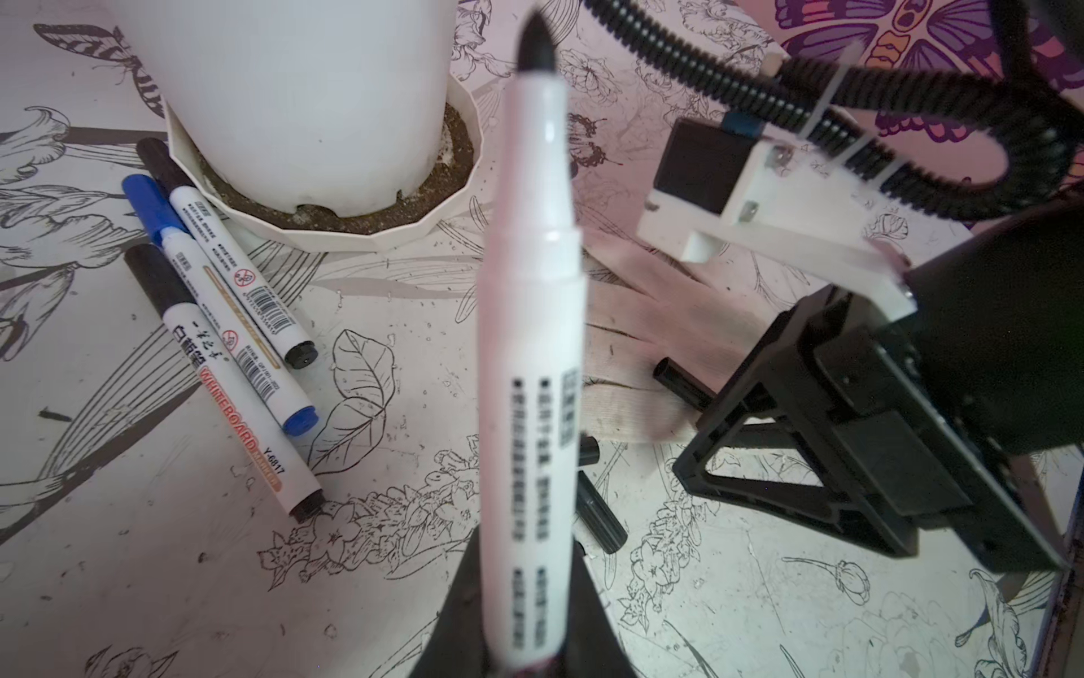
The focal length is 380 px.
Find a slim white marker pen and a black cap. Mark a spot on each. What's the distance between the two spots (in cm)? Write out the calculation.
Slim white marker pen: at (532, 281), depth: about 4.3 cm
Black cap: at (167, 292), depth: about 16.4 cm
Gap in the image plane: about 15.4 cm
Depth gap = 16.4 - 4.3 = 12.1 cm
Straight-line distance = sqrt(gap in the image plane^2 + depth gap^2) = sqrt(15.4^2 + 12.1^2) = 19.6 cm
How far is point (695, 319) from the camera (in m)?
0.242
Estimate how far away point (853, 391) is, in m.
0.100
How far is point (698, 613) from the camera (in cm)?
18.0
